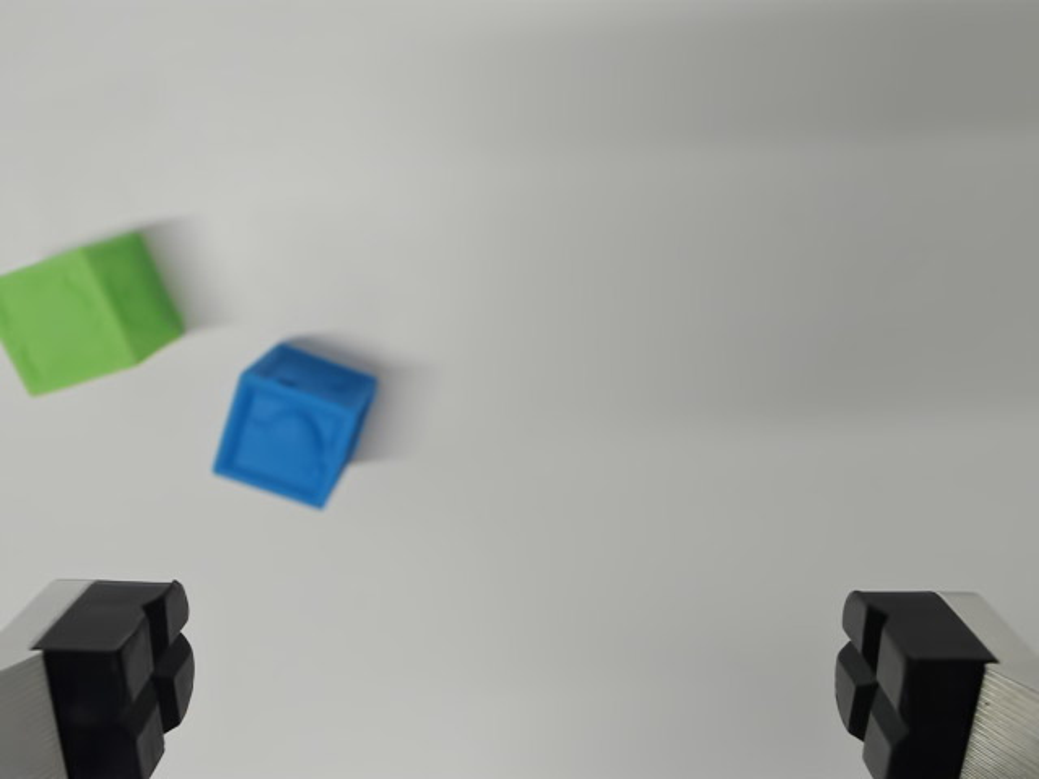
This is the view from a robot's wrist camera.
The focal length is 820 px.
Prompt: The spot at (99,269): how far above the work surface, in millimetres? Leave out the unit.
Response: 46

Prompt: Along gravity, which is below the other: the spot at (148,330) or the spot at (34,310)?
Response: spot at (148,330)

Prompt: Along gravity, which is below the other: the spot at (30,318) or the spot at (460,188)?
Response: spot at (460,188)

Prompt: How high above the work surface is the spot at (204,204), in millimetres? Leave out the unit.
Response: 0

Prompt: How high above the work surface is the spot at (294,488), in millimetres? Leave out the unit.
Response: 50

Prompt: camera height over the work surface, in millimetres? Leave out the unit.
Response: 405

